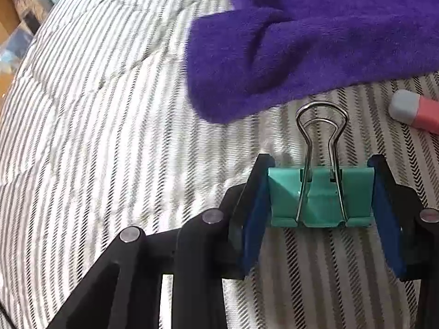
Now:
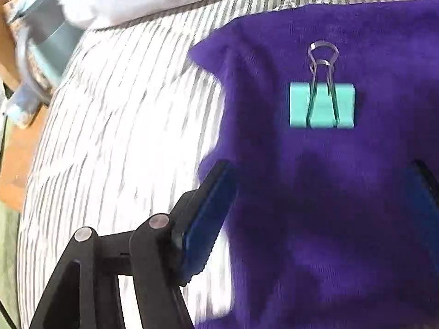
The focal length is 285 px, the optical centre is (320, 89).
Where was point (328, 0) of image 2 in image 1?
out of view
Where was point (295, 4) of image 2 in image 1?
out of view
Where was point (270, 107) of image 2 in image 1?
out of view
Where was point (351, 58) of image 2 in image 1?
out of view
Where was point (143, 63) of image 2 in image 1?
out of view
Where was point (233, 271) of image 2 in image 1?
out of view
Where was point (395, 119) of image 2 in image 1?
out of view
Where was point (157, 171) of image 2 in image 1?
out of view
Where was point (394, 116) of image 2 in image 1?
out of view
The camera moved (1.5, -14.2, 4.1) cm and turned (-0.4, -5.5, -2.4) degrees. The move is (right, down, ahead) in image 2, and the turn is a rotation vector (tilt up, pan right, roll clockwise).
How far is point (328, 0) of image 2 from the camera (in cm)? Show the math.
Match in image 1: out of view, so can't triangulate
Depth: about 26.9 cm
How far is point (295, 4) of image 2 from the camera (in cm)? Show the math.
Match in image 1: out of view, so can't triangulate
Depth: about 26.3 cm
